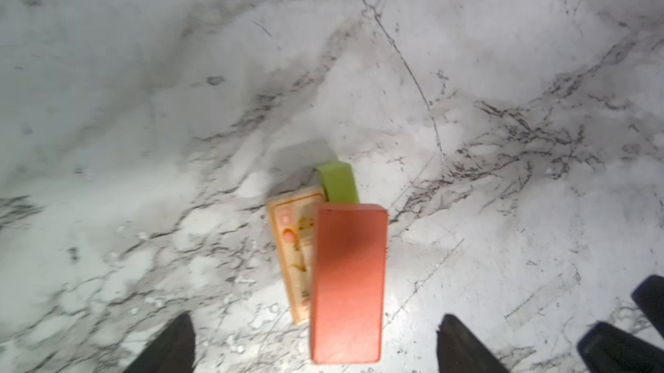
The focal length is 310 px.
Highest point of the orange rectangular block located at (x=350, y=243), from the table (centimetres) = 6
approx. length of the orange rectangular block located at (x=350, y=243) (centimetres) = 6
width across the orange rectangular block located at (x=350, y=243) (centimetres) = 3
